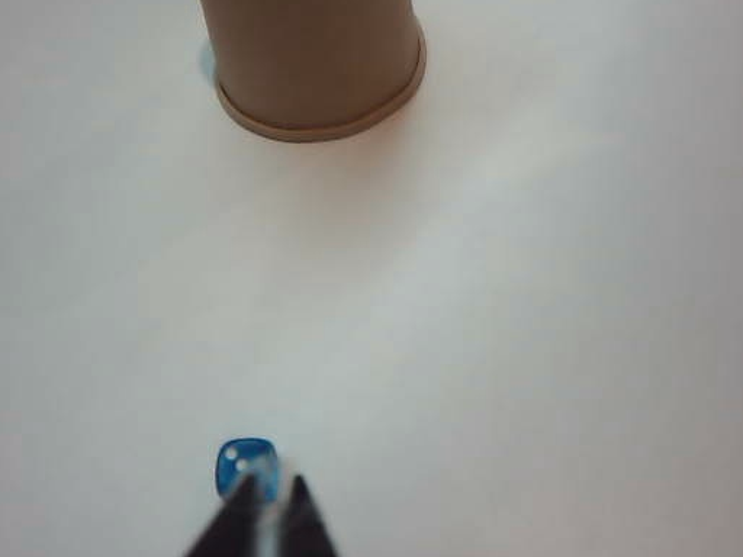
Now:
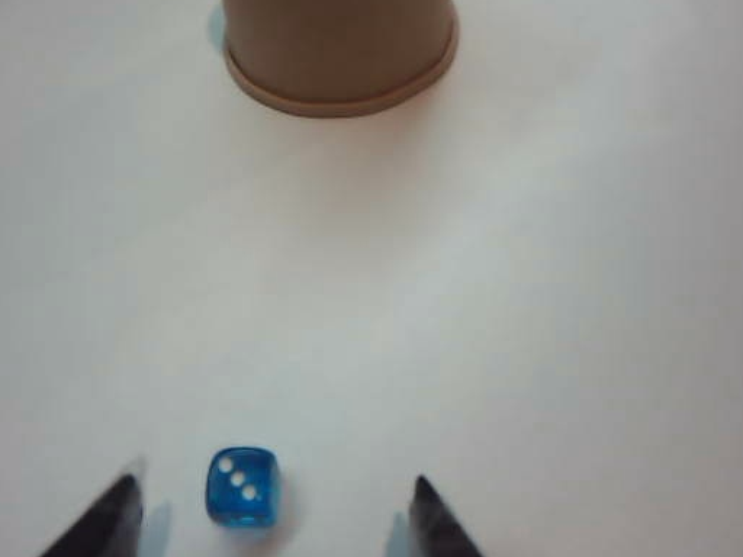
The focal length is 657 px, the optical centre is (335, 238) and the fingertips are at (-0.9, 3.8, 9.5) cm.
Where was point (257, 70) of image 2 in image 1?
[245, 101]
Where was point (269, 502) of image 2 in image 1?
[268, 483]
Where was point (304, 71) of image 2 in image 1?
[286, 101]
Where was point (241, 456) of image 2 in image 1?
[243, 445]
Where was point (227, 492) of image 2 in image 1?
[233, 476]
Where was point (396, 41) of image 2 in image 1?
[367, 71]
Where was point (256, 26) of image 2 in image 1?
[240, 61]
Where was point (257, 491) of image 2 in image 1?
[257, 474]
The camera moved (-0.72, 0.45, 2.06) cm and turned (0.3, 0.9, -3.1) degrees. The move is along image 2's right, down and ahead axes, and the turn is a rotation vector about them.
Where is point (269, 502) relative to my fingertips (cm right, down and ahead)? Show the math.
Match in image 1: (268, 483)
Lens distortion: small
Without the rotation = (268, 483) rotated by (-0.3, -0.9, 3.1) degrees = (244, 483)
Disparity in x = 244 - 269 = -25 px
Pixels from centre = 244 - 335 = -91 px
Depth = (focal length * move right - pixels from centre * move ahead) / disparity = (657 * (-0.72) - (-91) * 2.06) / (-25) = (-473.04 - (-187.46)) / (-25) = -285.58 / (-25) = 11.4 cm
Right of the camera = (x - centre x) * depth / focal length = (269 - 335) * 11.4 / 657 = -1.1 cm
Down from the camera = (y - centre y) * depth / focal length = (502 - 238) * 11.4 / 657 = 4.6 cm
From the fingertips = (right, down, depth) - fingertips = (-1.1, 4.6, 11.4) - (-0.9, 3.8, 9.5) = (-0.2, 0.8, 1.9) cm
Between the fingers? maybe
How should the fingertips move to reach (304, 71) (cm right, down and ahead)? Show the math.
Match in image 1: (286, 101)
Lens distortion: small
Without the rotation = (286, 101) rotated by (-0.3, -0.9, 3.1) degrees = (283, 102)
Disparity in y = 102 - 71 = 31 px
Pixels from centre = 102 - 238 = -136 px
Depth = (focal length * move down - pixels from centre * move ahead) / disparity = (657 * 0.45 - (-136) * 2.06) / 31 = (295.65 - (-280.16)) / 31 = 575.81 / 31 = 18.6 cm
Right of the camera = (x - centre x) * depth / focal length = (304 - 335) * 18.6 / 657 = -0.9 cm
Down from the camera = (y - centre y) * depth / focal length = (71 - 238) * 18.6 / 657 = -4.7 cm
From the fingertips = (right, down, depth) - fingertips = (-0.9, -4.7, 18.6) - (-0.9, 3.8, 9.5) = (0.0, -8.5, 9.1) cm
Between the fingers? no
